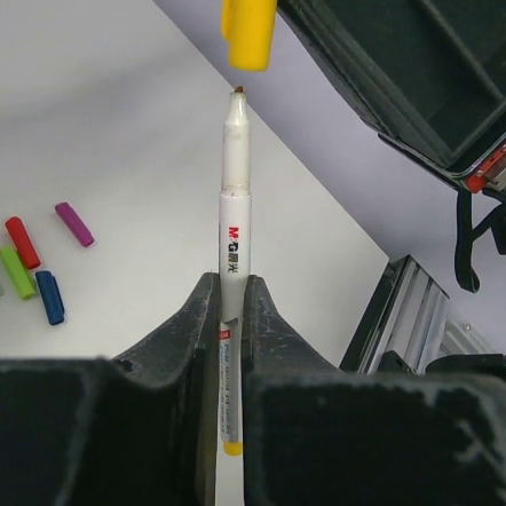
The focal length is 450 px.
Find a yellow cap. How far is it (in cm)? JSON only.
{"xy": [250, 7], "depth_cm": 10.8}
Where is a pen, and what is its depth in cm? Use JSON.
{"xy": [235, 204], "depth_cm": 13.2}
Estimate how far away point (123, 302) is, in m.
0.374
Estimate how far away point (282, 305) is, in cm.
48.0
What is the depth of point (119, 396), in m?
0.043
